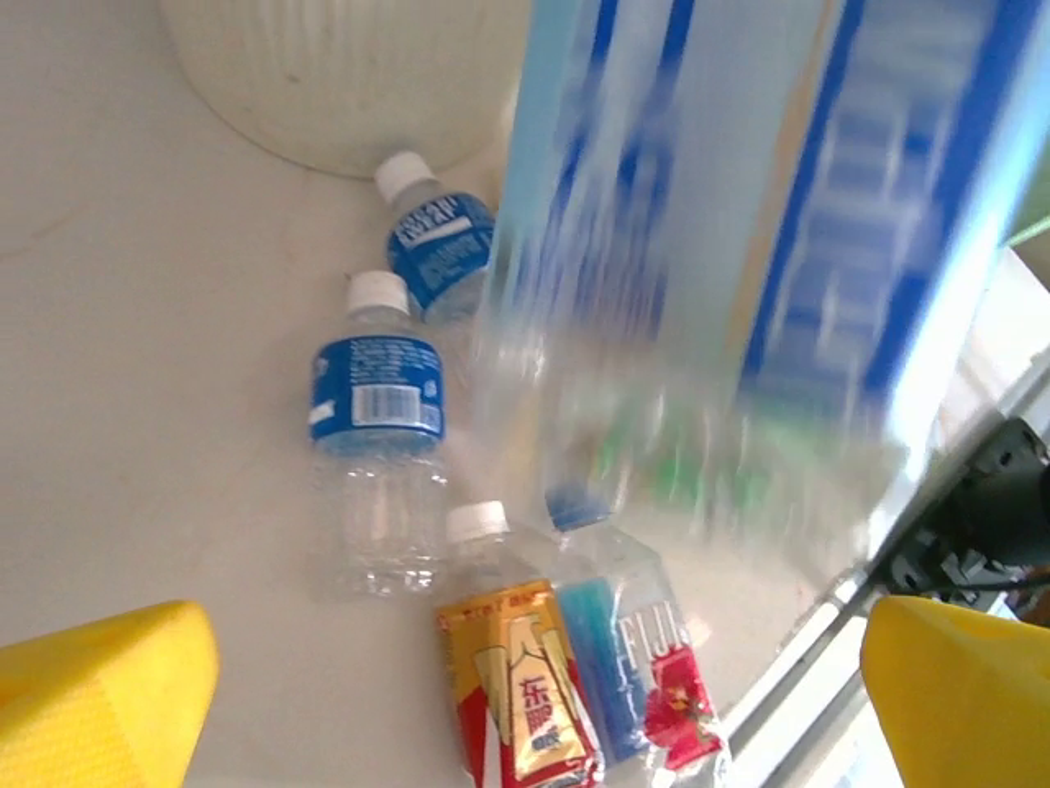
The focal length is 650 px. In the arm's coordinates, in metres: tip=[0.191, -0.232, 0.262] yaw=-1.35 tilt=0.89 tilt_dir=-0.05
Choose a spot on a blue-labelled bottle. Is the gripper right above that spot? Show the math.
Blue-labelled bottle: at (629, 636)
Spot straight below the gripper: (377, 653)
Offset right in the picture ≈ 0.109 m
Offset up in the picture ≈ 0.006 m
Picture right, in the arm's axes = (cos(yaw), sin(yaw)) = (cos(-1.35), sin(-1.35)) = (0.219, -0.976)
Picture up, in the arm's axes = (-sin(yaw), cos(yaw)) = (0.976, 0.219)
Move = offset right * picture right + offset up * picture up = 0.109 * (0.219, -0.976) + 0.006 * (0.976, 0.219) = (0.030, -0.105) m
Target = tip + move = (0.191, -0.232) + (0.030, -0.105) = (0.221, -0.337) m
Length of the move = sqrt(0.030^2 + (-0.105)^2) = 0.109 m
Lined up (within 0.02 m)? 0.109 >= 0.02, so no
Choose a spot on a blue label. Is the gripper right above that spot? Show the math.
Blue label: at (438, 242)
Spot straight below the gripper: (377, 653)
Offset right in the picture ≈ 0.010 m
Offset up in the picture ≈ 0.195 m
Picture right, in the arm's axes = (cos(yaw), sin(yaw)) = (cos(-1.35), sin(-1.35)) = (0.219, -0.976)
Picture up, in the arm's axes = (-sin(yaw), cos(yaw)) = (0.976, 0.219)
Move = offset right * picture right + offset up * picture up = 0.010 * (0.219, -0.976) + 0.195 * (0.976, 0.219) = (0.193, 0.033) m
Target = tip + move = (0.191, -0.232) + (0.193, 0.033) = (0.384, -0.199) m
Length of the move = sqrt(0.193^2 + 0.033^2) = 0.196 m
Lined up (within 0.02 m)? 0.196 >= 0.02, so no
